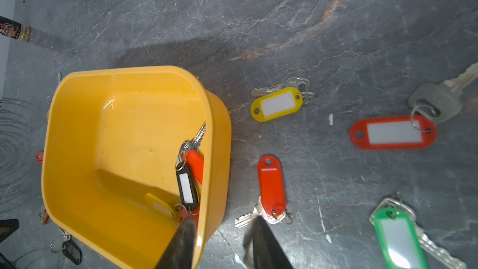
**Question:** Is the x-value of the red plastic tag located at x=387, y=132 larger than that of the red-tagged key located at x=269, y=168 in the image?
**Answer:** Yes

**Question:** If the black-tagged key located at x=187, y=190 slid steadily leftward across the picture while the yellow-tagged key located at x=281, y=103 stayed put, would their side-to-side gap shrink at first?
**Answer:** No

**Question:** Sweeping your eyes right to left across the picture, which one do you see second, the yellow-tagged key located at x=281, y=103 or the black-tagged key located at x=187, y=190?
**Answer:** The black-tagged key

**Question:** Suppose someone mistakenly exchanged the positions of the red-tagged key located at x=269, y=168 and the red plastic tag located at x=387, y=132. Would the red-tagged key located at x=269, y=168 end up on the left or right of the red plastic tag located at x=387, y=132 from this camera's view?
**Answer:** Right

